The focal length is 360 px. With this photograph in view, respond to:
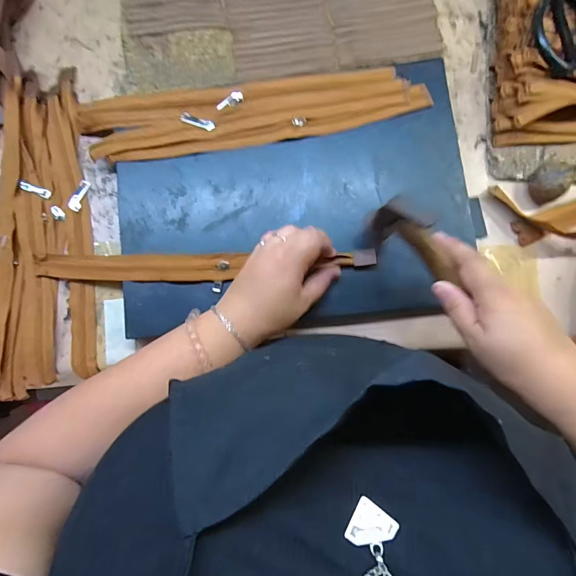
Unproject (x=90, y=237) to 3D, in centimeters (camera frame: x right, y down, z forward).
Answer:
(-24.5, -6.2, 44.2)

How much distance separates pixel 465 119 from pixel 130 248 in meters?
0.437

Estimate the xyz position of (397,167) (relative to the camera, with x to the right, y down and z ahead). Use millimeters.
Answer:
(128, -142, 418)

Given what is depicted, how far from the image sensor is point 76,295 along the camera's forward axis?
0.434m

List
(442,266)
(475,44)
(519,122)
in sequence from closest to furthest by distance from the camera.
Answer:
(442,266) < (519,122) < (475,44)

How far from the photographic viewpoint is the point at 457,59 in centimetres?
45.0

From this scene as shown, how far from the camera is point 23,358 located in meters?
0.414

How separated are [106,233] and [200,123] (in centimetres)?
17.7

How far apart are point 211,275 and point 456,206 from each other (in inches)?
11.41

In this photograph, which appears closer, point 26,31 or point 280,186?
point 280,186

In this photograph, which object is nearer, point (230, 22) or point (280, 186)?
point (280, 186)

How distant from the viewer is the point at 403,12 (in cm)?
44.3

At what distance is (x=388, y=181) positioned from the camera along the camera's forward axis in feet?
1.362

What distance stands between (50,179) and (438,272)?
0.468 meters

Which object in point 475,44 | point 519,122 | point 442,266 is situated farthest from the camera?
point 475,44

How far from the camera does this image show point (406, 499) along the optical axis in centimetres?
17.3

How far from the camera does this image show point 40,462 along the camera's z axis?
24.8 cm

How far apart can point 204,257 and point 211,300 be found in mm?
50

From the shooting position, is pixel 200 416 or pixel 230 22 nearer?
pixel 200 416

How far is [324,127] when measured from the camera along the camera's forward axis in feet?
1.395

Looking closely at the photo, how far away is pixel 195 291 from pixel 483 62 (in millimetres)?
453

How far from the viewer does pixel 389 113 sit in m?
0.423

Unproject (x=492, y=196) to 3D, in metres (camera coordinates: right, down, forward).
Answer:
(0.244, -0.109, 0.426)
